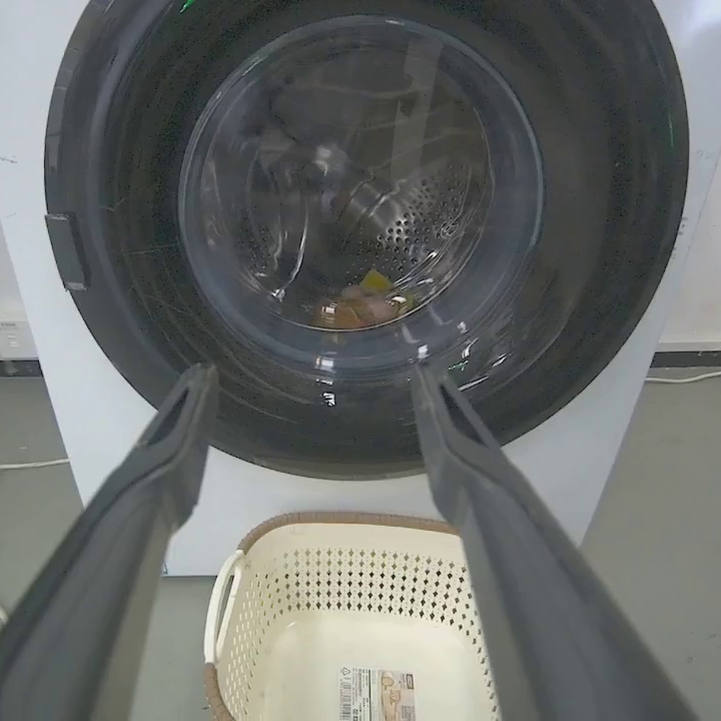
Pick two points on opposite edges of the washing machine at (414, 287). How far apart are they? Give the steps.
Physical span ≈ 59.6 cm
Edge pixels: (20, 287), (676, 287)
Span in the image = 676 - 20 = 656 px
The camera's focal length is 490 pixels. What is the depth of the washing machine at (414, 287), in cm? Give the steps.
Distance = focal length × physical span / span in the image = 490 × 59.6 / 656 = 44.5 cm
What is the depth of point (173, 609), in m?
0.617
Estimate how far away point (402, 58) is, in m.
0.364
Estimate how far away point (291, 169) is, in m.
0.423
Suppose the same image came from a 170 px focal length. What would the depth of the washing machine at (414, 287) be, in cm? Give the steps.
Distance = focal length × physical span / span in the image = 170 × 59.6 / 656 = 15.4 cm
